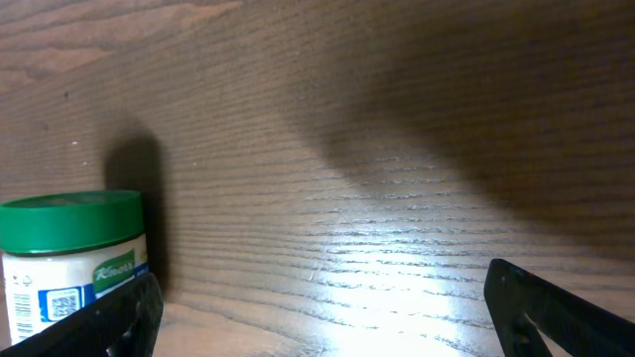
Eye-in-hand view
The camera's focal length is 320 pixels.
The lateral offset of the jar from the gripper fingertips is 4.7 inches to the left.
